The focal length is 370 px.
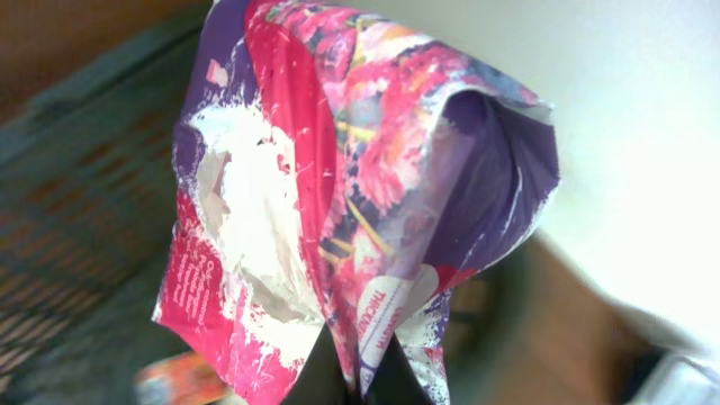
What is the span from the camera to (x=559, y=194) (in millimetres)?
510

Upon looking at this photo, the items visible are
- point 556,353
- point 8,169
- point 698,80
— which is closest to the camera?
point 8,169

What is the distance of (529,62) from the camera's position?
0.410 meters

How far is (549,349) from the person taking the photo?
1.762 feet

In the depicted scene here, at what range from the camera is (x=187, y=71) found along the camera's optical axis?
0.251 meters

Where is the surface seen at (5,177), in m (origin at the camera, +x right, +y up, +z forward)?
(-0.196, 0.015, 0.199)

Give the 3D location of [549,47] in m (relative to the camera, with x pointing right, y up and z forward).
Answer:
(0.199, 0.165, 0.384)

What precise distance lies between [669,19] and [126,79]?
41.4 centimetres

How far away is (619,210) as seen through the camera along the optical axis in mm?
460

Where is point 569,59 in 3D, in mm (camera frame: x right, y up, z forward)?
(216, 151, 377)

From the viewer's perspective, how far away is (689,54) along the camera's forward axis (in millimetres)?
307

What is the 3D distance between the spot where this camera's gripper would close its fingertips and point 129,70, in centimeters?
21.7

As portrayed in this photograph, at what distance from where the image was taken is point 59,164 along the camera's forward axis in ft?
0.725

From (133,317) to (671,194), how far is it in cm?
60.4

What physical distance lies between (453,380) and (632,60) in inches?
16.67

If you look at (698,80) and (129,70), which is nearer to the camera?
(129,70)

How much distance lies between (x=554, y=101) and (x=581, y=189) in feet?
0.437

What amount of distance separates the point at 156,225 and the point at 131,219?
0.043 metres

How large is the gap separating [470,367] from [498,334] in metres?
0.065

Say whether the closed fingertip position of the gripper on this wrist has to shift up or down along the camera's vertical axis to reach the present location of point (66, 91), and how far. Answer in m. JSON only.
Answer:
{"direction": "up", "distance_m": 0.096}

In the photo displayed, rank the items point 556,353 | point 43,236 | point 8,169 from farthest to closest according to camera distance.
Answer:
1. point 556,353
2. point 43,236
3. point 8,169

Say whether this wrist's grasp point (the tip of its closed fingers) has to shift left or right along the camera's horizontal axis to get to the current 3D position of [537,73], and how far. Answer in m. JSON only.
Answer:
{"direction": "right", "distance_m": 0.200}

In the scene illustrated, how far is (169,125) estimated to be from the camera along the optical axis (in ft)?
0.911

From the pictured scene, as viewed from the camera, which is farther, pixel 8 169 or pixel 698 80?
pixel 698 80

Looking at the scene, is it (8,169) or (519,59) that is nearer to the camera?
(8,169)

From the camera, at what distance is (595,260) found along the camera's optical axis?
1.802ft

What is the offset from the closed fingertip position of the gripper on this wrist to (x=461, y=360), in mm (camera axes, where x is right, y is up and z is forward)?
(138, -182, 406)
